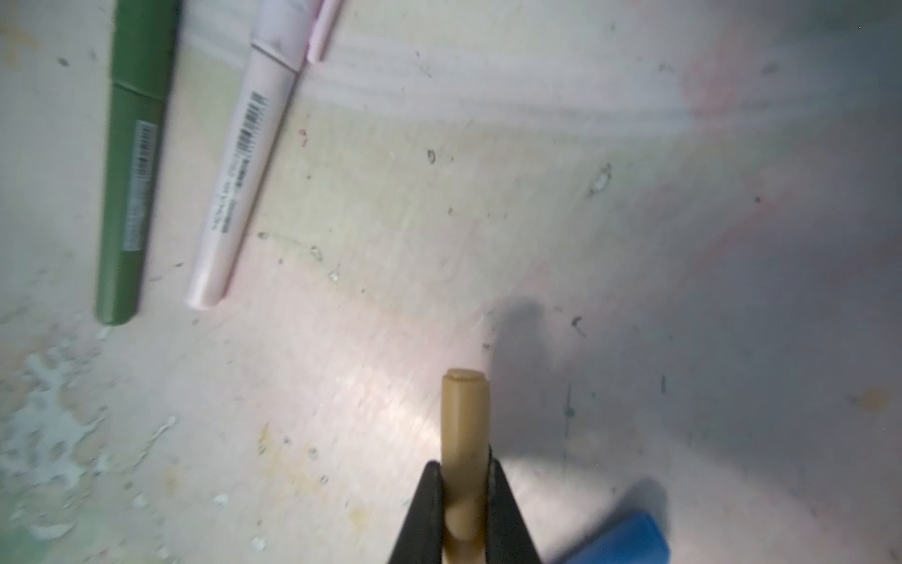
Operator: Given that the tan cap @ (464, 415) won't move, must the blue cap @ (620, 542) go left or right to reach it?
Robot: left
Operator: Quick one: in the image, is the tan cap @ (464, 415) down or up from the blue cap @ (620, 542)?
Robot: up
